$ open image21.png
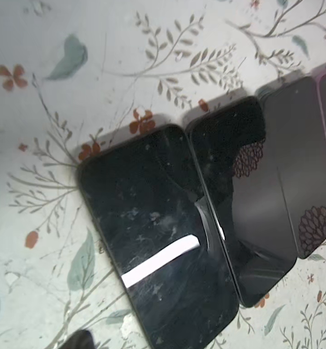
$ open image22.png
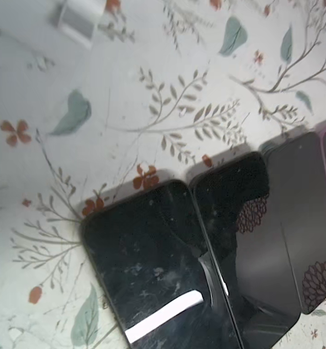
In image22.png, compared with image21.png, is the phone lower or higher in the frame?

lower

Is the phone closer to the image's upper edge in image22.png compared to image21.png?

no

